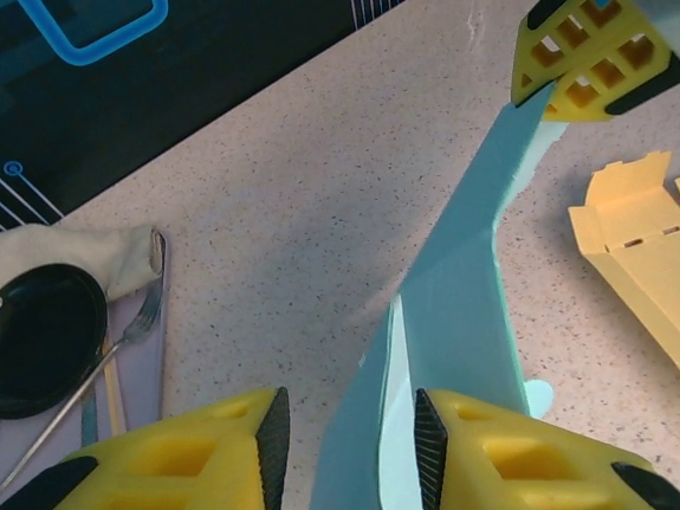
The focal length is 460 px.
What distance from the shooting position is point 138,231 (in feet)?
1.630

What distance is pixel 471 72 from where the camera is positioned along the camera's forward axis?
60.5cm

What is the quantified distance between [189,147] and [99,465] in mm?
598

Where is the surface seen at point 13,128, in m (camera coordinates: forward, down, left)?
(0.483, -0.134, 0.346)

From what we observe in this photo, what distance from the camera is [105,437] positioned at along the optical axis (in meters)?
0.404

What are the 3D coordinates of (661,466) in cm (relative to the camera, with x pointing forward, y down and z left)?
(33.2, 15.4, -23.3)

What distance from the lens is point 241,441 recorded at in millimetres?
68

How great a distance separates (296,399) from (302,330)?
64mm

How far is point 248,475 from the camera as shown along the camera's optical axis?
0.061 m

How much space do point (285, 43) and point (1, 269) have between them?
448 millimetres

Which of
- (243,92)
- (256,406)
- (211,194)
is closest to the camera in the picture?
(256,406)

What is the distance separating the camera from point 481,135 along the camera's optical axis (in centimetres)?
53.9

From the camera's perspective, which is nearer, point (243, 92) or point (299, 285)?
point (299, 285)

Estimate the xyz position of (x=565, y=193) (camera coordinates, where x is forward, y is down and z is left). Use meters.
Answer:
(0.476, -0.064, -0.237)

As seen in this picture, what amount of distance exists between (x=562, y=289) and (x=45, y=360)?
49.0 centimetres

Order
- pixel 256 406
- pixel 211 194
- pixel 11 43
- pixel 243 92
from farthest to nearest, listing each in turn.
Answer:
pixel 243 92, pixel 211 194, pixel 11 43, pixel 256 406

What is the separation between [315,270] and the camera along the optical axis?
1.550 feet

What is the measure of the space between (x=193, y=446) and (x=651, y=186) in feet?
1.665

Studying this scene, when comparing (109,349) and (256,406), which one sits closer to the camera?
(256,406)

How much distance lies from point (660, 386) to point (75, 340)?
517 mm

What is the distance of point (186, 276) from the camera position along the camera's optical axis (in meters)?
0.493

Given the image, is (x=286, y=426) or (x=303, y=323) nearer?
(x=286, y=426)

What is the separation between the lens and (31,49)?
1.484 feet
